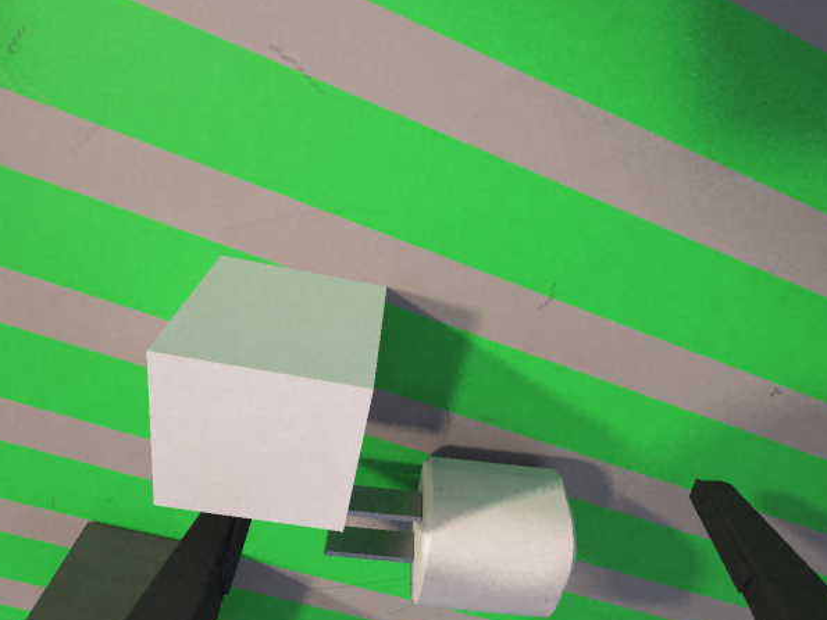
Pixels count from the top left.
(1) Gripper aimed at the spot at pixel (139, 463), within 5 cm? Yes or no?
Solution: no
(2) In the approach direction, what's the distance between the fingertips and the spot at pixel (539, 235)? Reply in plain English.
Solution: 1.4 cm or so.
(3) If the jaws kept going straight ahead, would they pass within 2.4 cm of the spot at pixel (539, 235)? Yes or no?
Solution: no
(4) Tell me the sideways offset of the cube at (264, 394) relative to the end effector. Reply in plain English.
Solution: 3.1 cm left, roughly.
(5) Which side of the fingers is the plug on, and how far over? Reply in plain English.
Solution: Something like 0.1 cm left.
